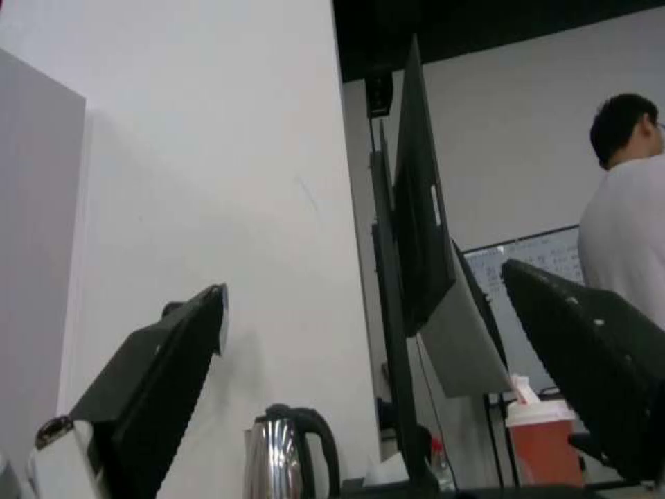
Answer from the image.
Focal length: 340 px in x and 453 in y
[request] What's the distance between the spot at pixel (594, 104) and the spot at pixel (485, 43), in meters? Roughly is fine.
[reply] 1.07 meters or so.
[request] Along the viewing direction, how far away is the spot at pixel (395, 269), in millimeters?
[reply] It's 1031 millimeters away.
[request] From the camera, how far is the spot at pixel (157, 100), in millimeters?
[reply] Estimated at 1118 millimeters.
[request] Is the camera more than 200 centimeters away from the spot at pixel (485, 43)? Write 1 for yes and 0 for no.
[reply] 1
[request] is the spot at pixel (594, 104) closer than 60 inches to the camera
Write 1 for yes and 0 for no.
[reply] 0
